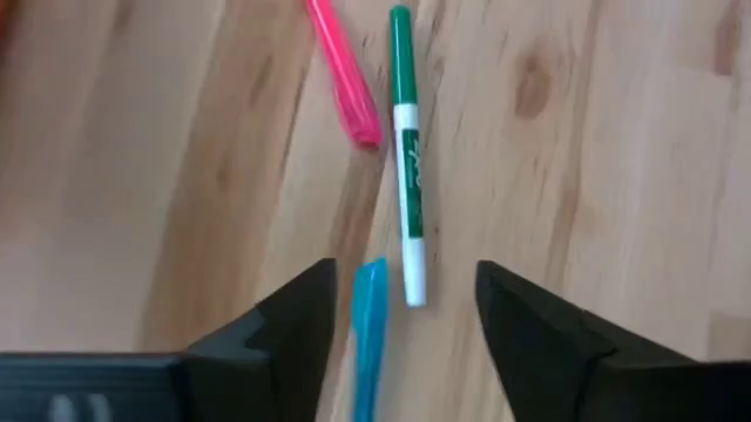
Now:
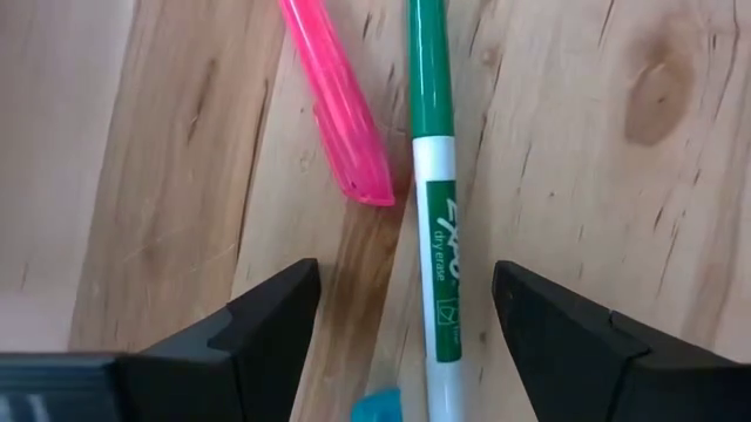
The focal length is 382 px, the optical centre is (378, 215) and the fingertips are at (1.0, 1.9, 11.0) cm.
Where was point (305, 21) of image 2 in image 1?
[329, 27]
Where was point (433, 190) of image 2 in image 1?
[406, 135]
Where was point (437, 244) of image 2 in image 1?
[408, 166]
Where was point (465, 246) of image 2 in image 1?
[424, 175]
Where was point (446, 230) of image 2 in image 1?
[413, 158]
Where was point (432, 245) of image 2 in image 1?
[405, 166]
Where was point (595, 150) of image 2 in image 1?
[498, 120]
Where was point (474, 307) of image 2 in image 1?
[430, 211]
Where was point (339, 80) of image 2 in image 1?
[350, 67]
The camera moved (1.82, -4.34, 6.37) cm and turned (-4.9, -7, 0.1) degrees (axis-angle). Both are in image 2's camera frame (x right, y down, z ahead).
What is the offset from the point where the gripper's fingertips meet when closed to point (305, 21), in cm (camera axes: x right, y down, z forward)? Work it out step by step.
In image 1: (329, 27)
Lens distortion: small
With the camera's turn undone = (329, 27) rotated by (4.9, 7, -0.1) degrees = (374, -14)
Disparity in x = 374 - 305 = 69 px
Pixels from centre = 374 - 378 = -4 px
Depth = (focal length * move right - pixels from centre * move ahead) / disparity = (382 * 1.82 - (-4) * 6.37) / 69 = (695.24 - (-25.48)) / 69 = 720.72 / 69 = 10.4 cm
Right of the camera = (x - centre x) * depth / focal length = (305 - 378) * 10.4 / 382 = -2.0 cm
Down from the camera = (y - centre y) * depth / focal length = (21 - 215) * 10.4 / 382 = -5.3 cm
From the fingertips = (right, down, depth) - fingertips = (-2.0, -5.3, 10.4) - (1.0, 1.9, 11.0) = (-3.0, -7.2, -0.6) cm
Is that point where the fingertips would close? no
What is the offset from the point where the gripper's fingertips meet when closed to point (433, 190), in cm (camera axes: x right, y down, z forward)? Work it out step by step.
In image 1: (406, 135)
Lens distortion: small
With the camera's turn undone = (406, 135) rotated by (4.9, 7, -0.1) degrees = (455, 98)
Disparity in y = 98 - 190 = -92 px
Pixels from centre = 98 - 215 = -117 px
Depth = (focal length * move down - pixels from centre * move ahead) / disparity = (382 * (-4.34) - (-117) * 6.37) / (-92) = (-1657.88 - (-745.29)) / (-92) = -912.59 / (-92) = 9.9 cm
Right of the camera = (x - centre x) * depth / focal length = (433 - 378) * 9.9 / 382 = 1.4 cm
Down from the camera = (y - centre y) * depth / focal length = (190 - 215) * 9.9 / 382 = -0.6 cm
From the fingertips = (right, down, depth) - fingertips = (1.4, -0.6, 9.9) - (1.0, 1.9, 11.0) = (0.4, -2.5, -1.1) cm
Is that point where the fingertips would close? no
